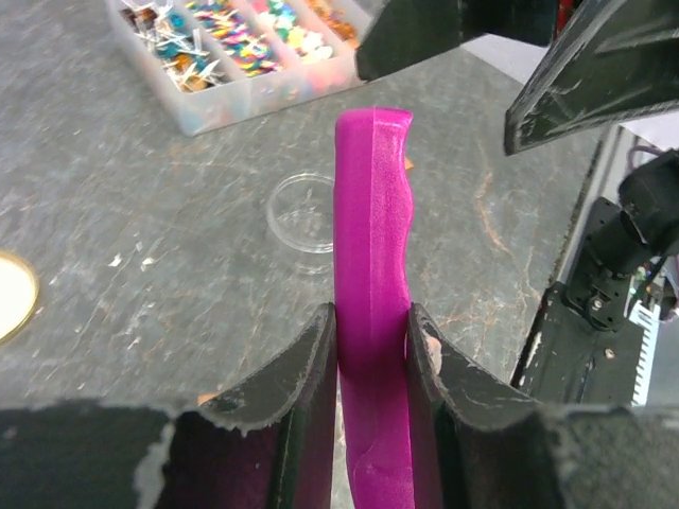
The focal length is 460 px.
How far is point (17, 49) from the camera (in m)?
0.479
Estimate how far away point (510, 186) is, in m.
0.586
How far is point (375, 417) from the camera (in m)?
0.140
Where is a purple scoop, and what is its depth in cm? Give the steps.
Pixel: (372, 193)
Endpoints: (336, 308), (409, 308)
Span in the image = 409 - 336 = 73 px
Actual span ≈ 2.1 cm
Depth = focal length * actual span / span in the image = 460 * 2.1 / 73 = 13.2 cm
